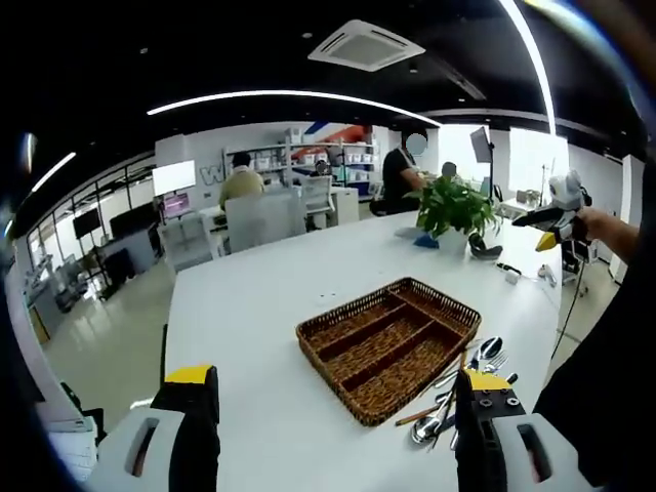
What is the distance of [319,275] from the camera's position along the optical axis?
28.84 inches

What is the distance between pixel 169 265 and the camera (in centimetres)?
144.9

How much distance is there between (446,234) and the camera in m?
0.831

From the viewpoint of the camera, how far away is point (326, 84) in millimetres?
2868

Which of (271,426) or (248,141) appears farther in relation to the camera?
(248,141)

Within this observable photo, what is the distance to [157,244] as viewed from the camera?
9.721 feet

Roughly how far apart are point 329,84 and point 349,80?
14.34 inches

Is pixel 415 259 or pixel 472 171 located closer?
pixel 415 259

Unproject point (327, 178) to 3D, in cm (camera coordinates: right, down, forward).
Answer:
(-17.0, -118.8, 281.7)

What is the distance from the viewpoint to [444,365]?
1.115 ft

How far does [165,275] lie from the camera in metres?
2.399

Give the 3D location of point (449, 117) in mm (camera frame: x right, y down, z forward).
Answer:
(2807, -3783, 4054)

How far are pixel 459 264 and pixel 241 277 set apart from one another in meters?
0.833

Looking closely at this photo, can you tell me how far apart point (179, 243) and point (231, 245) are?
847 millimetres

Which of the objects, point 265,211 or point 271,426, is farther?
point 265,211

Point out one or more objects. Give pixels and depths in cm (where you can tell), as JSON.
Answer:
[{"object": "white counter", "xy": [256, 309], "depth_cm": 57.1}, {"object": "wicker tray", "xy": [390, 349]}]

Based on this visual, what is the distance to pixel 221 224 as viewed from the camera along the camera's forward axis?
289.7 centimetres

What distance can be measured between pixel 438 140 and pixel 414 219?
493.6 cm
